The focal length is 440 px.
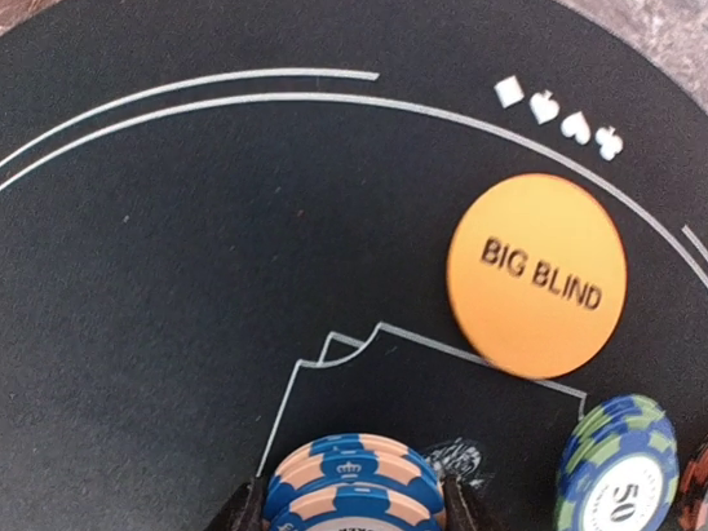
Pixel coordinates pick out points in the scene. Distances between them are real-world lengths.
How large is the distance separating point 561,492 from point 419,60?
0.114 metres

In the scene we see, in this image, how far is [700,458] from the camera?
0.327 feet

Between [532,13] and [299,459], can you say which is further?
[532,13]

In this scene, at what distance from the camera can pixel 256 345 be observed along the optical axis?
0.316 feet

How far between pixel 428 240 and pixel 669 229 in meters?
0.076

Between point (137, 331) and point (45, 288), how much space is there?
29mm

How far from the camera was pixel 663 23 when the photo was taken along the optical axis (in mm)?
115

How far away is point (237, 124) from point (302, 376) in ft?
0.199

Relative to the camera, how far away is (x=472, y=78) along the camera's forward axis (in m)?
0.105

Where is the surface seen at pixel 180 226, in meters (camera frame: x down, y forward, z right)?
(-0.009, 0.097, -0.040)

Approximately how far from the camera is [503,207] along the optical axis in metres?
0.099

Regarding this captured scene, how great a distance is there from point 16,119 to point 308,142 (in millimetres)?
86

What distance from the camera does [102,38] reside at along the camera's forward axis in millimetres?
99

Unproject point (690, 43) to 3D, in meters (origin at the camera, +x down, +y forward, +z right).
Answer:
(-0.083, 0.116, 0.123)

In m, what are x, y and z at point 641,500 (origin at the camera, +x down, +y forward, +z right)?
(0.061, 0.087, 0.075)

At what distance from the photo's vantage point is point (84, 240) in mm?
95

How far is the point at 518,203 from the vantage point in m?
0.100

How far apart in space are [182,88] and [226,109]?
14 millimetres

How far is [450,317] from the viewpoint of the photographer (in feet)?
0.329
